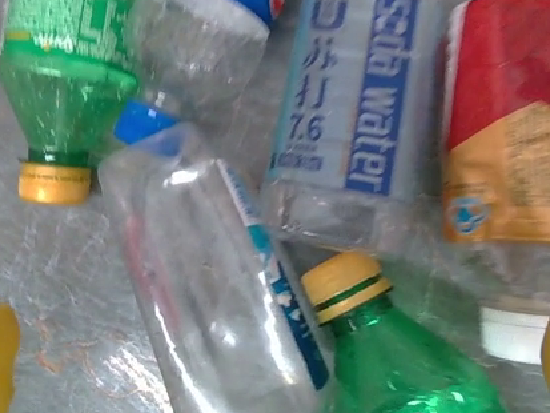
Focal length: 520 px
Setting something down next to the green bottle at (409, 407) but not between the green bottle at (409, 407) and the red-labelled bottle at (529, 127), which side of the green bottle at (409, 407) should it go, right or left?
(A) right
(B) left
(B) left
If you swept your gaze across the photo from one side edge to the other, which edge, left or right, should you start from to reach the green bottle at (409, 407) as late as possible?
(A) right
(B) left
(B) left
